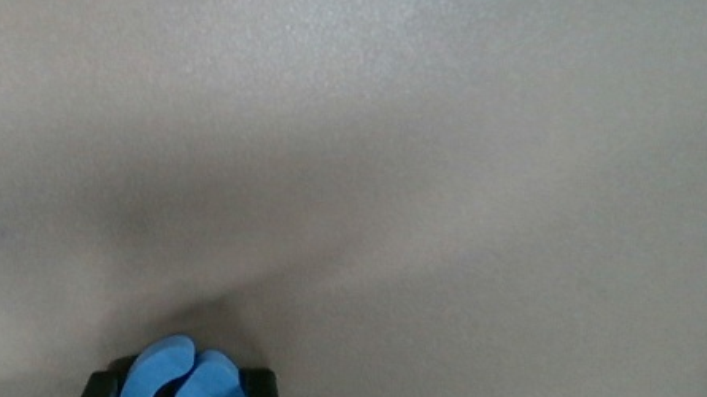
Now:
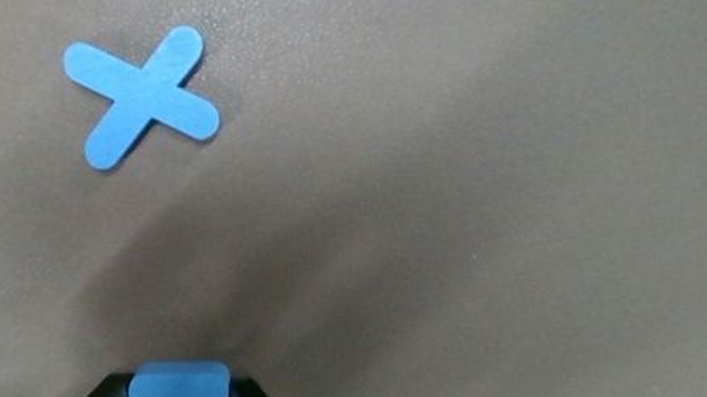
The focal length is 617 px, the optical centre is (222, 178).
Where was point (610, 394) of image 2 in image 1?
out of view
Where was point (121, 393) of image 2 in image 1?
on the gripper
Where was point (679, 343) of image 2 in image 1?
out of view
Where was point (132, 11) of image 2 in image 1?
out of view
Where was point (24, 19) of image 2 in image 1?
out of view
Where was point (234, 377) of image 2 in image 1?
on the gripper
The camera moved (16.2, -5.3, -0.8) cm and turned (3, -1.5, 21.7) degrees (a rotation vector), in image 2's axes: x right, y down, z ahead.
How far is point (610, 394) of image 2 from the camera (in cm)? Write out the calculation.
Same point in image 1: out of view, so can't triangulate
Estimated depth ≈ 14.7 cm
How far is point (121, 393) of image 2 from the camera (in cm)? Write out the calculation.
Same point in image 1: it moves with the camera, so can't triangulate
Estimated depth ≈ 14.6 cm
